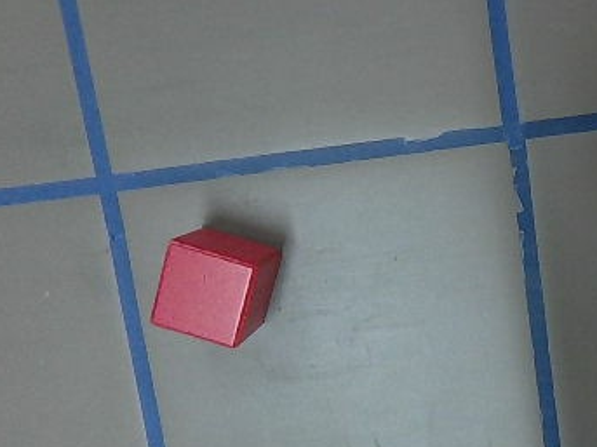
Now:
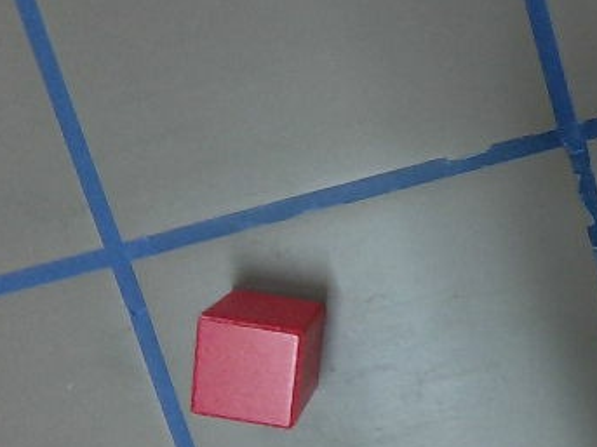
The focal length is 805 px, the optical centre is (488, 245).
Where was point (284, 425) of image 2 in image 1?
[229, 344]
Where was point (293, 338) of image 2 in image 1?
[247, 270]
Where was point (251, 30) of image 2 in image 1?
[250, 4]
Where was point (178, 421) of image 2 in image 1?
[137, 336]
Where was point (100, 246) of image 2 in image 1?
[92, 175]
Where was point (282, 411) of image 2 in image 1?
[229, 331]
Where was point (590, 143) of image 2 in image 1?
[529, 142]
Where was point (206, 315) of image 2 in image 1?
[176, 241]
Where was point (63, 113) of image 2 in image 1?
[76, 53]
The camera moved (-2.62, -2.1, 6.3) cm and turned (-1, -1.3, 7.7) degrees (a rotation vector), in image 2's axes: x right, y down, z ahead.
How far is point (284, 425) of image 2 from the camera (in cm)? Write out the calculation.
In image 1: (229, 344)
Lens distortion: small
Without the rotation = (229, 344) rotated by (1, 1.3, -7.7) degrees = (264, 361)
Shift in y = 361 - 425 = -64 px
Pixels from centre = 361 - 245 = 116 px
Depth = (focal length * move down - pixels from centre * move ahead) / shift = (805 * (-2.1) - 116 * 6.3) / (-64) = (-1690.5 - 730.8) / (-64) = -2421.3 / (-64) = 37.8 cm
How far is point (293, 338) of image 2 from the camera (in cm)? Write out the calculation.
In image 1: (247, 270)
Lens distortion: small
Without the rotation = (247, 270) rotated by (1, 1.3, -7.7) degrees = (271, 286)
Shift in y = 286 - 338 = -52 px
Pixels from centre = 286 - 245 = 41 px
Depth = (focal length * move down - pixels from centre * move ahead) / shift = (805 * (-2.1) - 41 * 6.3) / (-52) = (-1690.5 - 258.3) / (-52) = -1948.8 / (-52) = 37.5 cm
